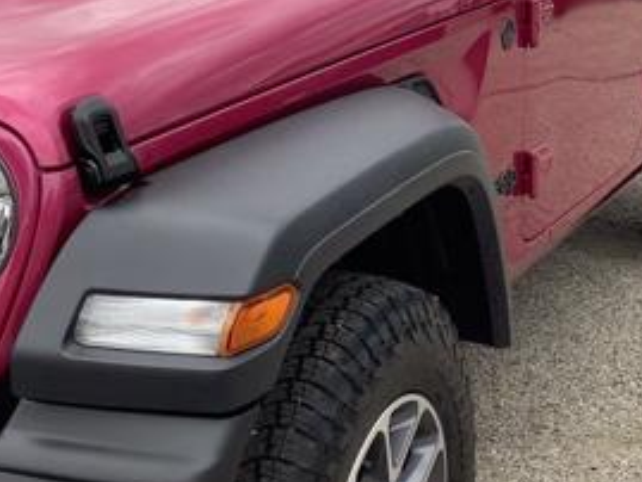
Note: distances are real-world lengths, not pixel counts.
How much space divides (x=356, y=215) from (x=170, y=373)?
0.40 metres

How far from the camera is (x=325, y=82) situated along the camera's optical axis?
2.26 m

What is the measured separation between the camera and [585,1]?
10.8 feet

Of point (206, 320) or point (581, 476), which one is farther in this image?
point (581, 476)

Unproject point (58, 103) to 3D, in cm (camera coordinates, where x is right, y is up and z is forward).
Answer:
(-34, 18, 180)

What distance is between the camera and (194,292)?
1.75 m

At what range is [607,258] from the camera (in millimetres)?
4878

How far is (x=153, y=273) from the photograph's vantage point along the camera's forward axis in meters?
1.77

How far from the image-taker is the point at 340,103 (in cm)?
226

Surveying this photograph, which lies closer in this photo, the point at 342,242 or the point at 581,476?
the point at 342,242

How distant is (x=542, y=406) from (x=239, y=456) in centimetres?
202

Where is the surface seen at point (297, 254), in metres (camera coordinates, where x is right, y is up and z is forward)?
(-0.03, -0.02, 1.84)

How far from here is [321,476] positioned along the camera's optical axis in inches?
76.0

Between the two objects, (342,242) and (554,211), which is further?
(554,211)

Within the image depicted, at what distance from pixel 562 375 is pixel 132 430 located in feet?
7.63

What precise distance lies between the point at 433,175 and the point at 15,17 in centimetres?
71

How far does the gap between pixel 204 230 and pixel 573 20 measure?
5.53ft

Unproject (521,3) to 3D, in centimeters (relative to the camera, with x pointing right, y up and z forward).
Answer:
(43, 51, 295)

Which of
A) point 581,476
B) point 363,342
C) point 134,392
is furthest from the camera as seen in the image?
point 581,476

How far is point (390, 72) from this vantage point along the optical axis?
8.06 feet

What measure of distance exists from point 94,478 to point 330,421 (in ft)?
1.25

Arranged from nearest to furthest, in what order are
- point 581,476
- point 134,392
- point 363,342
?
point 134,392, point 363,342, point 581,476

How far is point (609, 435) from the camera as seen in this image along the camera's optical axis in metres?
3.54
